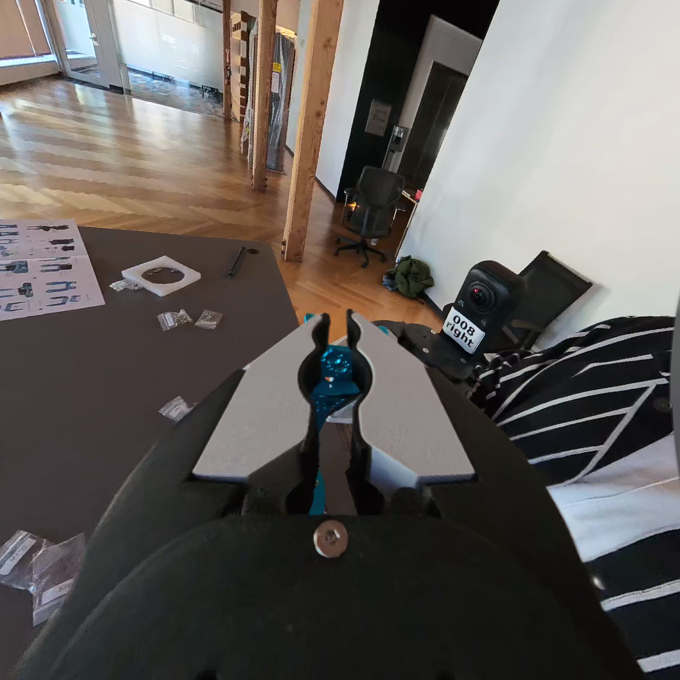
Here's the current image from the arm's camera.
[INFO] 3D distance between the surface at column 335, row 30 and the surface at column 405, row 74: 3.05 meters.
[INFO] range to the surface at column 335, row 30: 2.00 meters.
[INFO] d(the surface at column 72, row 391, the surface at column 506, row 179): 2.86 meters.
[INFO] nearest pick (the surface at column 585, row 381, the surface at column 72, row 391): The surface at column 585, row 381.
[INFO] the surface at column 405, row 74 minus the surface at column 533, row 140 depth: 2.20 meters.
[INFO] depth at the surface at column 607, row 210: 1.72 meters.
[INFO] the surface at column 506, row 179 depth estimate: 2.27 meters.
